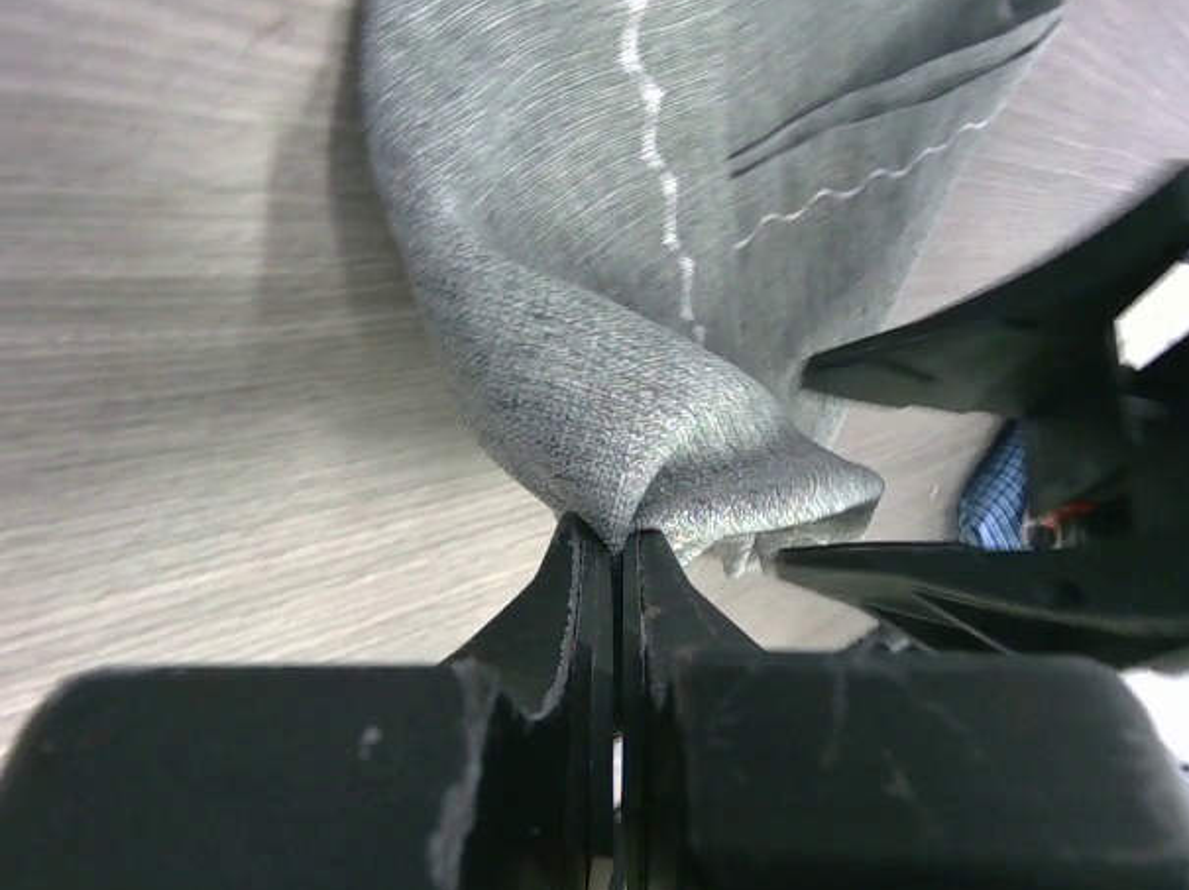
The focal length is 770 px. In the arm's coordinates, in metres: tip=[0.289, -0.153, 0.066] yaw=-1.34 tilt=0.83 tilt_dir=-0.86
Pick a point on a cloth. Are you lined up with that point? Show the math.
Cloth: pixel (665, 175)
Going straight down, the gripper lands at: (455, 428)
Gap right in the image ~ 0.062 m
Gap up in the image ~ 0.050 m
Image right, in the arm's axes = (cos(yaw), sin(yaw)) = (cos(-1.34), sin(-1.34)) = (0.229, -0.973)
Image up, in the arm's axes = (-sin(yaw), cos(yaw)) = (0.973, 0.229)
Move = gap right * image right + gap up * image up = 0.062 * (0.229, -0.973) + 0.050 * (0.973, 0.229) = (0.063, -0.049) m
Target = tip + move = (0.289, -0.153) + (0.063, -0.049) = (0.352, -0.202) m
Length of the move = sqrt(0.063**2 + (-0.049)**2) = 0.080 m
Lined up (within 0.02 m)? 0.080 >= 0.02, so no
